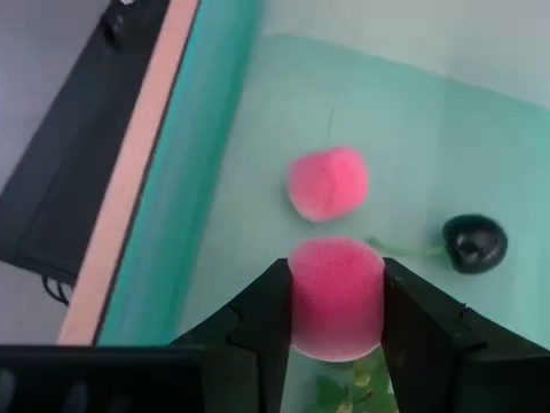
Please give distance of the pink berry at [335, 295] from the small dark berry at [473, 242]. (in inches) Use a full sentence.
Going straight from the pink berry at [335, 295] to the small dark berry at [473, 242] covers 3.3 inches.
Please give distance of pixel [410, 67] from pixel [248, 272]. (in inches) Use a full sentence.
Going straight from pixel [410, 67] to pixel [248, 272] covers 4.8 inches.
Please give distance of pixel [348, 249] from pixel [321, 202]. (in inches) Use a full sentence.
Going straight from pixel [348, 249] to pixel [321, 202] covers 1.8 inches.
